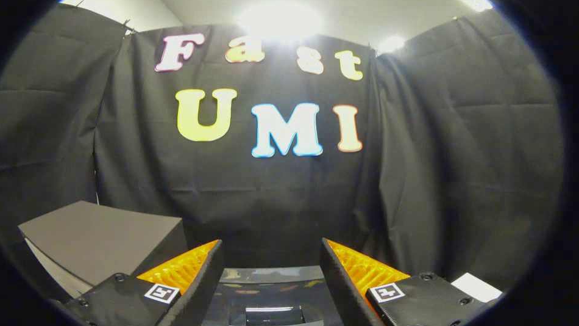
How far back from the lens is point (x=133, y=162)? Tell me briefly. 31.5in or so.
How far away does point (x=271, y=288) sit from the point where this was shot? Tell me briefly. Looks like 16.3in.
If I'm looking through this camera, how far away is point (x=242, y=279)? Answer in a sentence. The depth is 17.1in.
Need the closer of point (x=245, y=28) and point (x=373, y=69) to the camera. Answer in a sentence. That's point (x=245, y=28).
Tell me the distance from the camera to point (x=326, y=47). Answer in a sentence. That's 45.3in.
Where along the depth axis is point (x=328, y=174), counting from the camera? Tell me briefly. Maybe 42.0in.
